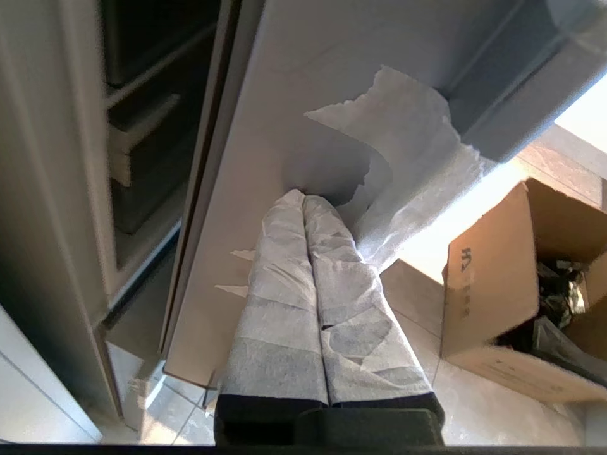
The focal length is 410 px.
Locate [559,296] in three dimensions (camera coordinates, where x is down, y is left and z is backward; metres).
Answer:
(0.219, -0.806, -1.367)

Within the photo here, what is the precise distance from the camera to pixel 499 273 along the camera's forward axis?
3.884 ft

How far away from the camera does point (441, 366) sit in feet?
4.185

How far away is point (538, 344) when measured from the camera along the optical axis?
1110 mm

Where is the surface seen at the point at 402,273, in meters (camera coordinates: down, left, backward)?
(0.159, -0.334, -1.447)

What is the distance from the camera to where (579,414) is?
118.5 cm

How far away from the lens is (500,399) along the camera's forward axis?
1.209 m

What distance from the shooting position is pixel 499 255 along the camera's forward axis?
1206mm

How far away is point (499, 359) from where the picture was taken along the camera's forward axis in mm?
1080

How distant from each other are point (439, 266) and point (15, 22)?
1478 mm

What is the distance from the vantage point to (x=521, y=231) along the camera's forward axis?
1145 mm

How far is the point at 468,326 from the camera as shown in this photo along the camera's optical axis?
1236 mm

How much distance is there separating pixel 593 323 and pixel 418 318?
0.486 m

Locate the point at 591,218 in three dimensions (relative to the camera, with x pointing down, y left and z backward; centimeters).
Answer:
(-2.5, -85.8, -130.7)
